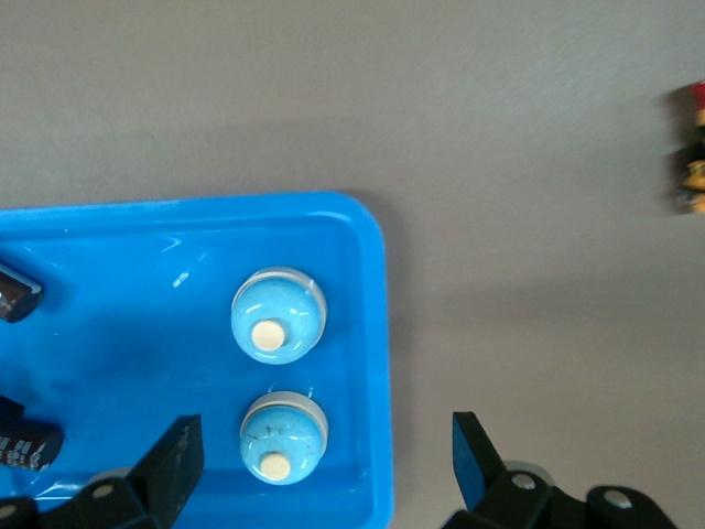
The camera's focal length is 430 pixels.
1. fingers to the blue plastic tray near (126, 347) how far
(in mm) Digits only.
210
